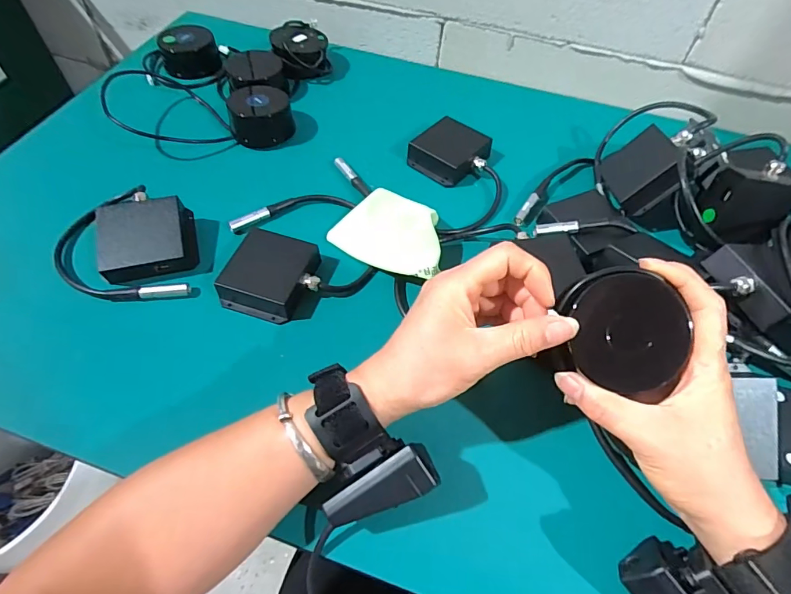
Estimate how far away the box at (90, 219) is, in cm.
39.8
